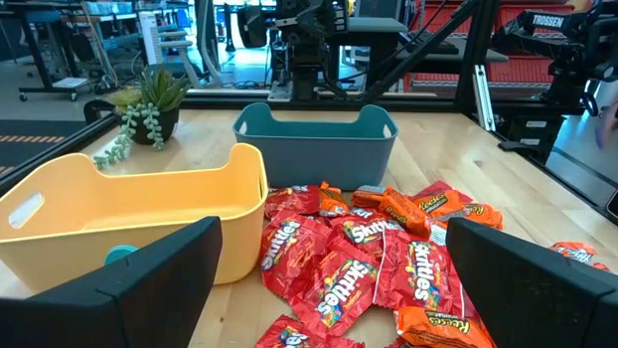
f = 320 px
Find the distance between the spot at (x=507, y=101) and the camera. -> Roughly 72.5 centimeters.
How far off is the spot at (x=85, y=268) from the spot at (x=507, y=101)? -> Roughly 82.0 centimeters.
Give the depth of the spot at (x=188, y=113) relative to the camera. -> Roughly 69.1 centimeters.
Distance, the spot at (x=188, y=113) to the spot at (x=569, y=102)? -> Roughly 81.7 centimeters.
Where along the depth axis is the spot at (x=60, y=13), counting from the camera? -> Roughly 319.1 centimeters.
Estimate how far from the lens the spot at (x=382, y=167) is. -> Roughly 39.2 centimeters.
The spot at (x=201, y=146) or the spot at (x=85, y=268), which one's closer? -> The spot at (x=85, y=268).
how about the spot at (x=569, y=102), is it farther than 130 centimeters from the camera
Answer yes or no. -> No.
